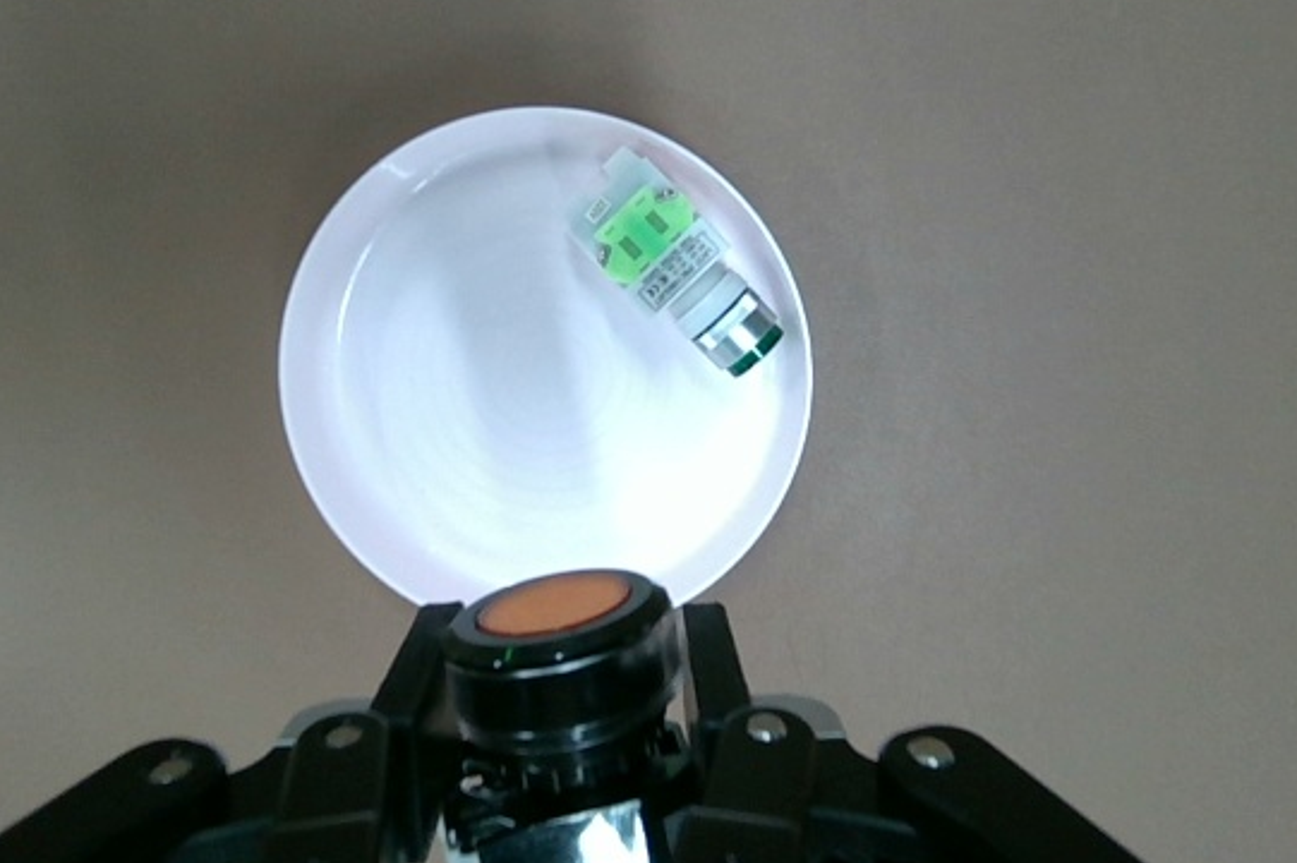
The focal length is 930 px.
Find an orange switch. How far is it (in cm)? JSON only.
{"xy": [555, 617], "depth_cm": 13.2}
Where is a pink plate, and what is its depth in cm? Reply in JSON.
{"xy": [459, 382], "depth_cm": 33.5}
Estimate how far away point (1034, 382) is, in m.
0.33
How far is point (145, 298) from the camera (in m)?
0.34
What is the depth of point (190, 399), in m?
0.34
